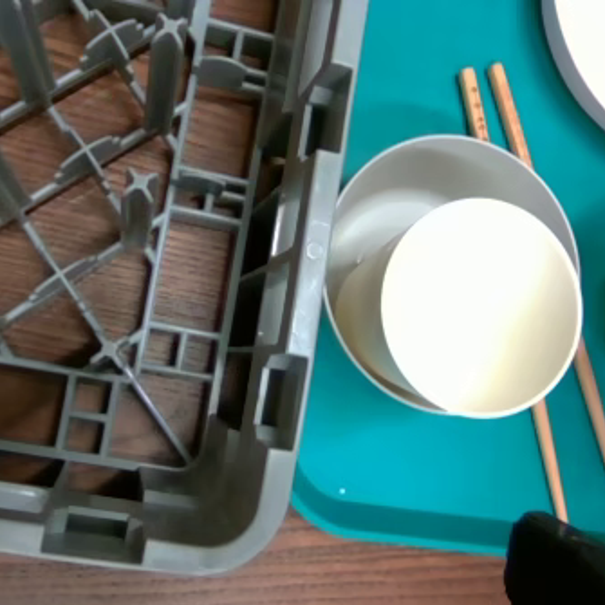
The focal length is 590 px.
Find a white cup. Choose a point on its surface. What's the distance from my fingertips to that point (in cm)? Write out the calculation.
Where the fingertips would meet: pixel (223, 534), depth ≈ 9.5 cm
White cup: pixel (457, 304), depth ≈ 20.5 cm
Forward = object depth - fingertip depth = 20.5 - 9.5 = 11.0 cm
Right of the fingertips ≈ 8.1 cm
Down from the fingertips ≈ -4.2 cm
Total distance = √(forward² + right² + down²) = √(11.0² + 8.1² + (-4.2)²) = 14.3 cm
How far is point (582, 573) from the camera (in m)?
0.076
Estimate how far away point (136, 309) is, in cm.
26.8
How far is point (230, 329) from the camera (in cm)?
26.0
